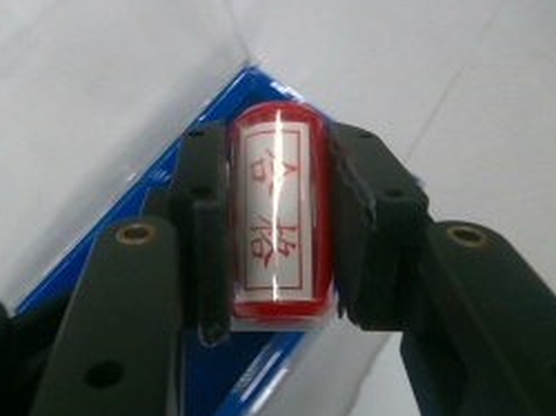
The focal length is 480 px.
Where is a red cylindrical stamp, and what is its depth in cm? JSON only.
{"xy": [276, 132], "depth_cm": 10.7}
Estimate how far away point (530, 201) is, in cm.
19.6
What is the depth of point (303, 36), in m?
0.221
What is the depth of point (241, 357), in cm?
16.1
